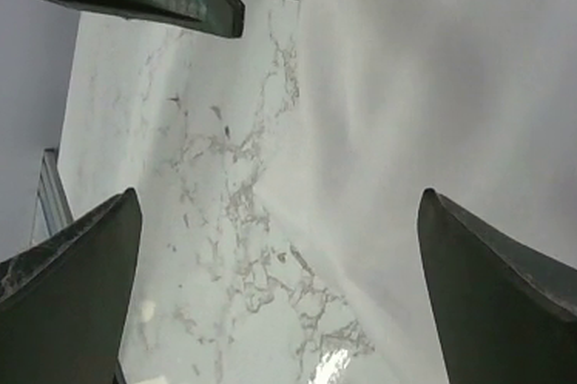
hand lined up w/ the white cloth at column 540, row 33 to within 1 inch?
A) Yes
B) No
B)

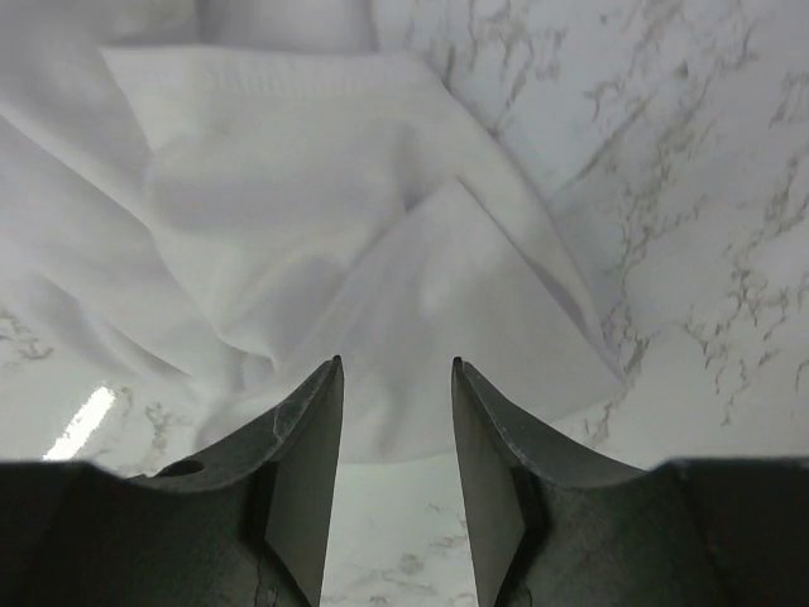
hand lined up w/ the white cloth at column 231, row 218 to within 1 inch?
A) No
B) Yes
A)

